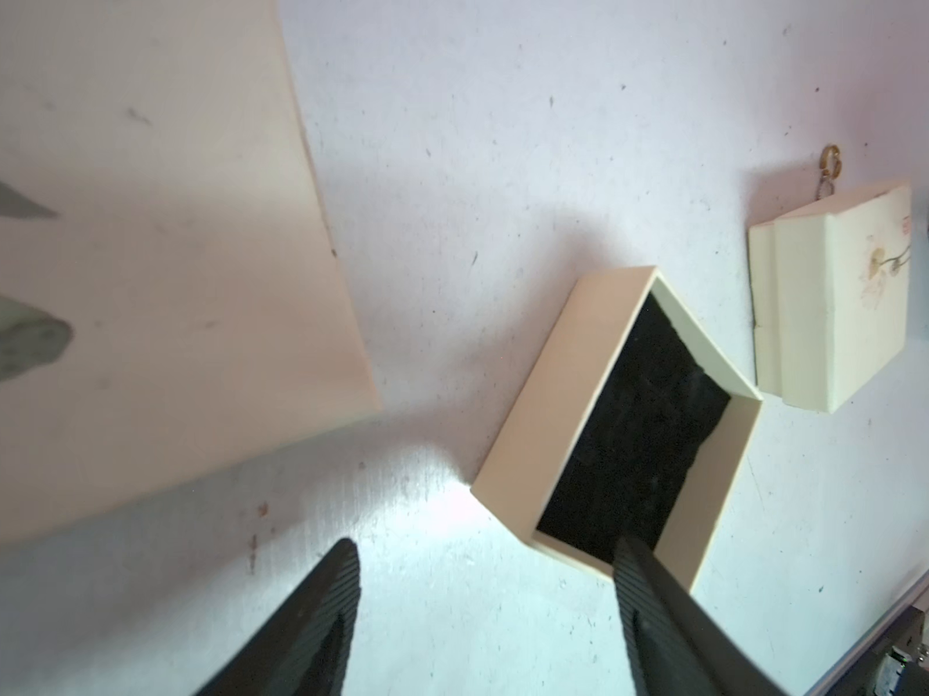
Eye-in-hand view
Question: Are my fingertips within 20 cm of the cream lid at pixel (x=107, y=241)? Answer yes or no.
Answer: Yes.

